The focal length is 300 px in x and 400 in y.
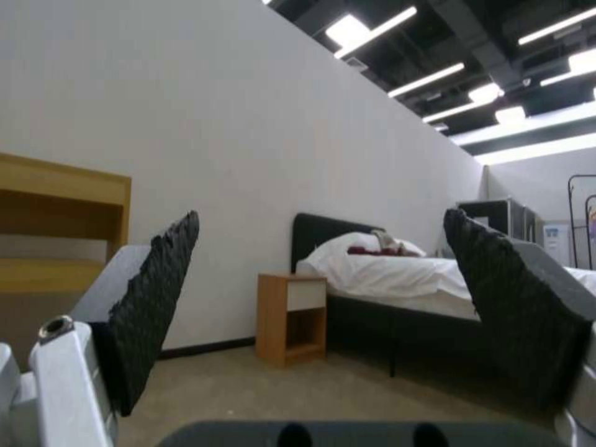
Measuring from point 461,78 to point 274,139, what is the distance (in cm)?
551.3

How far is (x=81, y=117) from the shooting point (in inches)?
65.59

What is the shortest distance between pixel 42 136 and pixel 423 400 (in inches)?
87.33

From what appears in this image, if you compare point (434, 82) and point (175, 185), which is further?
point (434, 82)

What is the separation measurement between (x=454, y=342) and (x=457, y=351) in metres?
0.038

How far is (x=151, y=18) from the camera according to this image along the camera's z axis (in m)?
1.913

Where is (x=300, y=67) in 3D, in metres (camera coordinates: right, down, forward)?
(0.002, -1.070, 2.764)

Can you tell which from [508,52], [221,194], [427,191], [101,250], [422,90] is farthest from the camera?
[422,90]

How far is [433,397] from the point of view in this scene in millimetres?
1600

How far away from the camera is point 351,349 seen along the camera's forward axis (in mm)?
2364

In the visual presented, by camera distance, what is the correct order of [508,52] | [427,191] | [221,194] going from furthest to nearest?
[508,52], [427,191], [221,194]

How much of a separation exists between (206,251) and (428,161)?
3387 mm

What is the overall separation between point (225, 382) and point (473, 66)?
6536mm

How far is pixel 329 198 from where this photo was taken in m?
2.977

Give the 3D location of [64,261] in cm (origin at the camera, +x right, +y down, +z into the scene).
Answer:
(-102.8, 12.4, 130.7)

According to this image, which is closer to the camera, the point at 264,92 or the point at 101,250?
the point at 101,250

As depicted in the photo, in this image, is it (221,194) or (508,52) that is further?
(508,52)

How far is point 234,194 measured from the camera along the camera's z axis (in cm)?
230.2

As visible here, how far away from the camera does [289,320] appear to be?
2.077 meters

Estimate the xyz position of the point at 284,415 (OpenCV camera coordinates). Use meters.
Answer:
(-0.072, 0.650, 1.362)

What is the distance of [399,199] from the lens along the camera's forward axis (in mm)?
3793

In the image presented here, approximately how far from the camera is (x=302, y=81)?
276.7cm

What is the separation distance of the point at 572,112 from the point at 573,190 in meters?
2.317
